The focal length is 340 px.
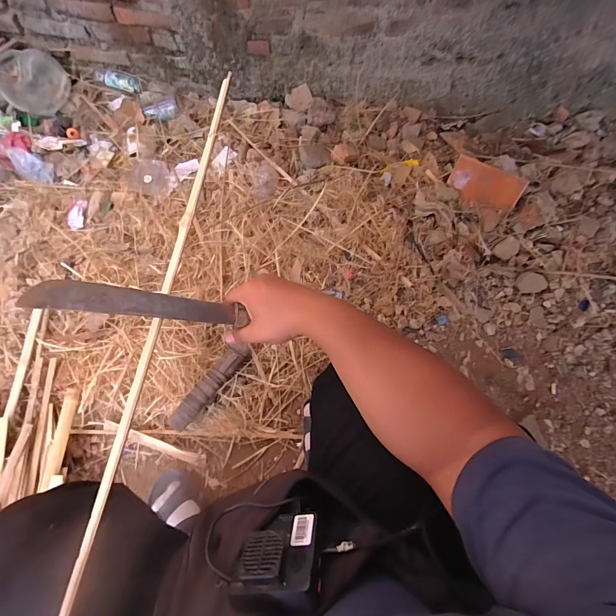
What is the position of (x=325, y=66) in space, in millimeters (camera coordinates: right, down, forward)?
(57, -783, 1117)

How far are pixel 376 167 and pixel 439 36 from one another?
0.411m

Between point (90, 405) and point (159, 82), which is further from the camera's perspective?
point (159, 82)

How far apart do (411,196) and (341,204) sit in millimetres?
217

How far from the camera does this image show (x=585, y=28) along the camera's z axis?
991mm

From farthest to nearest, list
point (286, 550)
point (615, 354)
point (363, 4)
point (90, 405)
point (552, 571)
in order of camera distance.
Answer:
point (363, 4) → point (615, 354) → point (90, 405) → point (286, 550) → point (552, 571)

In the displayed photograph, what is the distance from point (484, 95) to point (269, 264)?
37.20 inches

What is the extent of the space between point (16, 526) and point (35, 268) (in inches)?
30.27

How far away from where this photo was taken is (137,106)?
3.803 feet

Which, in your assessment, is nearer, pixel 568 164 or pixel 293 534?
pixel 293 534

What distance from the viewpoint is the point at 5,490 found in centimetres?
70.1

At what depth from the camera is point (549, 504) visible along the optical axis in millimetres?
244

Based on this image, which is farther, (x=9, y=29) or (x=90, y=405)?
(x=9, y=29)

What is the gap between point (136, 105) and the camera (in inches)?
45.75

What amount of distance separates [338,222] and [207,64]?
70.5 centimetres

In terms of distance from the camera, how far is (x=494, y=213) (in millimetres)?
990

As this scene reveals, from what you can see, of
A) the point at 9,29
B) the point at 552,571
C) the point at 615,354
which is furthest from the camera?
the point at 9,29

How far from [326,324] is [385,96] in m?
1.109

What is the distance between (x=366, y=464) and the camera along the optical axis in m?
0.400

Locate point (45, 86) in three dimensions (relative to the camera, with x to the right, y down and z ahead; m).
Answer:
(-0.895, -0.757, 1.177)

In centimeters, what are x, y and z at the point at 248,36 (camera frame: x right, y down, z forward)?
(-18.5, -83.8, 106.3)

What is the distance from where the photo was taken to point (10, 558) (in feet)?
1.149

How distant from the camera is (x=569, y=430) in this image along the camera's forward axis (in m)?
0.812
